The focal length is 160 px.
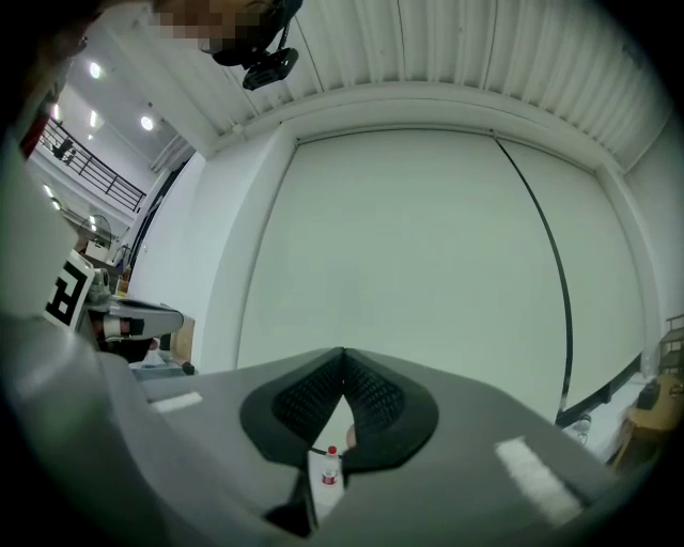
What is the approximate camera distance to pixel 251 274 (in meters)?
0.87

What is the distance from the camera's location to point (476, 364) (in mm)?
475

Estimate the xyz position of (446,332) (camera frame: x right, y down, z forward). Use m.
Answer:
(0.399, 0.243, 0.549)

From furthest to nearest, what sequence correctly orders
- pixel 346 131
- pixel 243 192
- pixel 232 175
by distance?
pixel 346 131 → pixel 232 175 → pixel 243 192

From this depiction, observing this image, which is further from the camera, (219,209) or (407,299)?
(219,209)

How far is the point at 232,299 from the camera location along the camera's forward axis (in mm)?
745

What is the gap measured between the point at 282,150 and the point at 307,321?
4.228 feet

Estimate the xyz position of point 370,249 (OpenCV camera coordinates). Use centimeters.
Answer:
(12.0, -10.0, 73.7)

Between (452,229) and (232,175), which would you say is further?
(232,175)

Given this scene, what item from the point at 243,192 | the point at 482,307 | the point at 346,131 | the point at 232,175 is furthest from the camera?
the point at 346,131

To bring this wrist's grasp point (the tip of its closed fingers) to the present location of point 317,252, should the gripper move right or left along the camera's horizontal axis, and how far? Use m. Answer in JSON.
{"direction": "left", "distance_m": 0.126}

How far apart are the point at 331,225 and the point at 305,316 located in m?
0.48

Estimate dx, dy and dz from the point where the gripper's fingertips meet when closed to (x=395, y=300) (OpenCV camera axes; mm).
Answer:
(218, 69, 531)

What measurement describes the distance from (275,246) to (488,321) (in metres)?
1.12

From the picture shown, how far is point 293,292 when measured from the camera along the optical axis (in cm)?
76.2

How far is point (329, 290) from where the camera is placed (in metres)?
0.72

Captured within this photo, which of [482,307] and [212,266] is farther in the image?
[212,266]

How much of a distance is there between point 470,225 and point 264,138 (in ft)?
5.64

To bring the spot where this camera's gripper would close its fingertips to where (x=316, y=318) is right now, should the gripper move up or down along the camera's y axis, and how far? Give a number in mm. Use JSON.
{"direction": "down", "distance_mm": 160}

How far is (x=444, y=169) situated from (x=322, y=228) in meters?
0.82

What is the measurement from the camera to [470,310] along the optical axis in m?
0.55

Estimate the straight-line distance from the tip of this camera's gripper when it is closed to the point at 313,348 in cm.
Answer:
63.0

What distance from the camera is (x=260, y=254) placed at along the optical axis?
0.90 m

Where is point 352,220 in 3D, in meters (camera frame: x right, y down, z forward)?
(0.040, -0.261, 0.814)

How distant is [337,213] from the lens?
2.801 ft

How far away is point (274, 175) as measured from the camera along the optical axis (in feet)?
3.33

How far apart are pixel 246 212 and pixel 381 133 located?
1.17 metres
